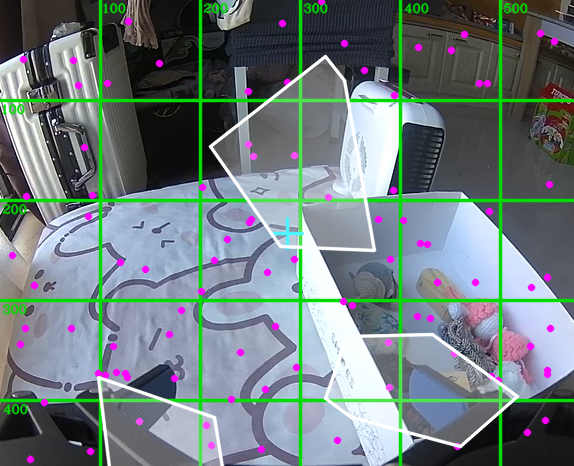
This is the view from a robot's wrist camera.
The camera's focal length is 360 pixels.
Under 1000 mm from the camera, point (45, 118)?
Yep.

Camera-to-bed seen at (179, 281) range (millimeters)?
504

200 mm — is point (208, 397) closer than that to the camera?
Nope.

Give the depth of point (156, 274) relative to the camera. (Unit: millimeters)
516

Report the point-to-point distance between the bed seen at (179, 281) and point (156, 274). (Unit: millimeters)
45

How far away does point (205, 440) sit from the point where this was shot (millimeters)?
321

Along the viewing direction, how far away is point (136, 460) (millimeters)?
55

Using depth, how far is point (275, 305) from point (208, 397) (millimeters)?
155

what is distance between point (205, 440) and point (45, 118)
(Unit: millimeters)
649

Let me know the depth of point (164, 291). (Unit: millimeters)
490

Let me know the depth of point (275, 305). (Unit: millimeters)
467

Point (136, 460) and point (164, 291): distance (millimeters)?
461

